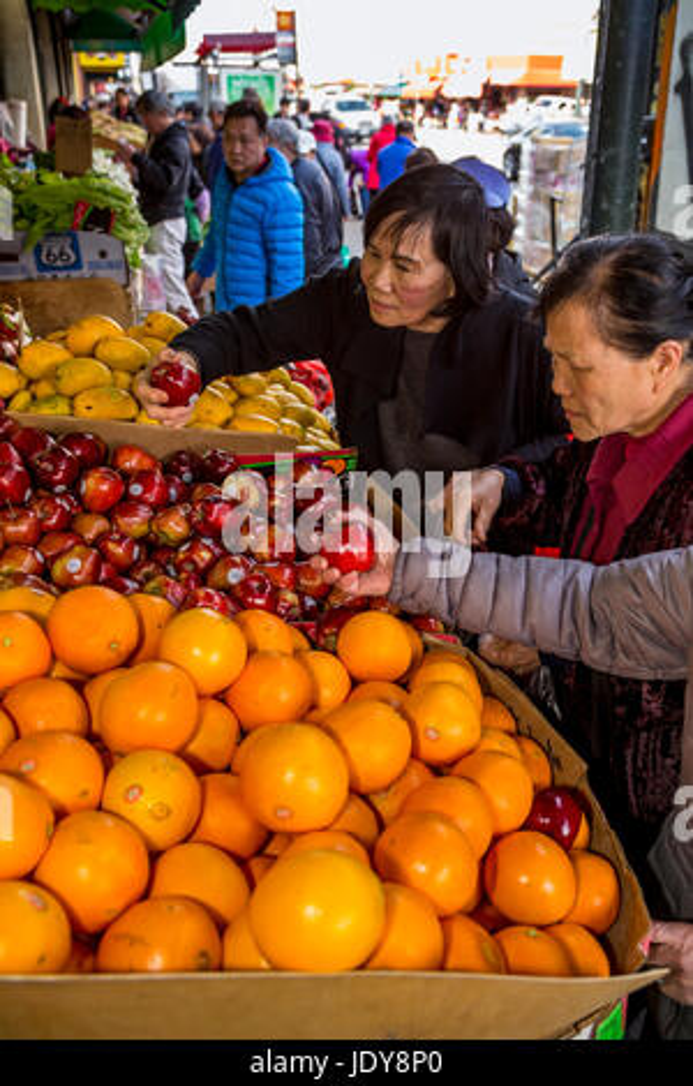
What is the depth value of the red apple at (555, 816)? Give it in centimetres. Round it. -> about 91 centimeters
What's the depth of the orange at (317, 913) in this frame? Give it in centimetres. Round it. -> about 76 centimeters
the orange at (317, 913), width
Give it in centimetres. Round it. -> about 8 centimeters
